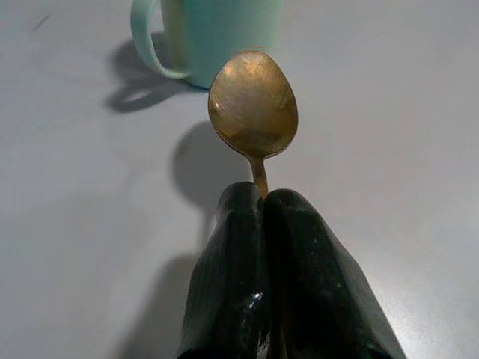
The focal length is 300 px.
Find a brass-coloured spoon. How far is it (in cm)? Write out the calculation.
Location: (254, 105)
Edge pixels: (227, 143), (293, 94)
Size in pixels = √((293 - 227)² + (143 - 94)²) = 82 px
Physical size ≈ 3.8 cm
Depth = focal length · physical size / size in pixels = 300 · 3.8 / 82 = 13.9 cm
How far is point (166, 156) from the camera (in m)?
0.154
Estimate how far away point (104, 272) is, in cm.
11.9
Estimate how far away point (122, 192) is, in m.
0.141
